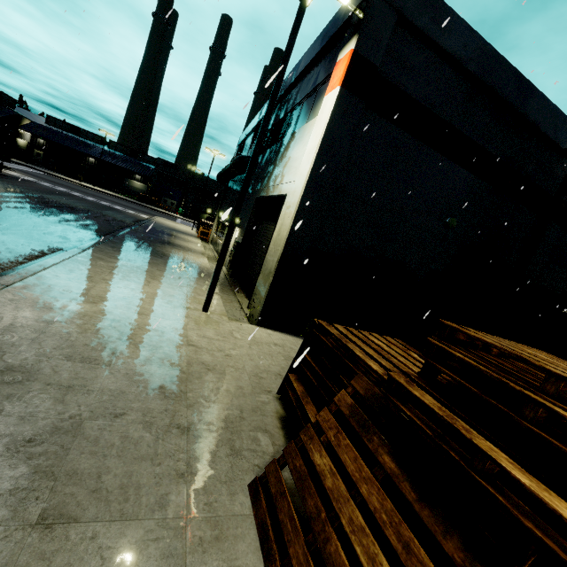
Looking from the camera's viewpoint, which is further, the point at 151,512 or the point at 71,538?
the point at 151,512

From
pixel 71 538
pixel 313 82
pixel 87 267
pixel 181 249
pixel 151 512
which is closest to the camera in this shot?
pixel 71 538

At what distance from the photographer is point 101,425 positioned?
353 cm

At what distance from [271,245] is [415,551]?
29.8 ft

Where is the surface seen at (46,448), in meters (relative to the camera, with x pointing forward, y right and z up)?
(3.02, -2.53, -1.76)

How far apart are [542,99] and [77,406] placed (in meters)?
16.1

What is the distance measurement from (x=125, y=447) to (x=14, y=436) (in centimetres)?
110

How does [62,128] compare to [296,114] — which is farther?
[62,128]

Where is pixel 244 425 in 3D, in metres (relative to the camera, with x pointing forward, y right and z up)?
(4.44, -0.60, -2.23)

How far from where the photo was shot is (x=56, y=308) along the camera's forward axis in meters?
5.86

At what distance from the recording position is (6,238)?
9.69 metres

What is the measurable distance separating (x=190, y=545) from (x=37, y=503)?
141 cm

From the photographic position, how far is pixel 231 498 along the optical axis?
10.5ft

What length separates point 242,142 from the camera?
86.5ft

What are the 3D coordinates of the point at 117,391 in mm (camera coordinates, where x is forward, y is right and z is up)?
(4199, -2460, -1594)

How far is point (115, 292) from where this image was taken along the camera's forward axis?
7.75m

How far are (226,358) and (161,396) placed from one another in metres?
2.02

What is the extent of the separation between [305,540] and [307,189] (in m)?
7.88

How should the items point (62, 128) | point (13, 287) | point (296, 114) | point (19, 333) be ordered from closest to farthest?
point (19, 333)
point (13, 287)
point (296, 114)
point (62, 128)

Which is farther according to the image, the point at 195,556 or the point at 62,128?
the point at 62,128

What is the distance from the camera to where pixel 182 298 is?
9242 millimetres

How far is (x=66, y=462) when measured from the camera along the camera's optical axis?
296 cm

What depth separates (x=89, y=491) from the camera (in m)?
2.77
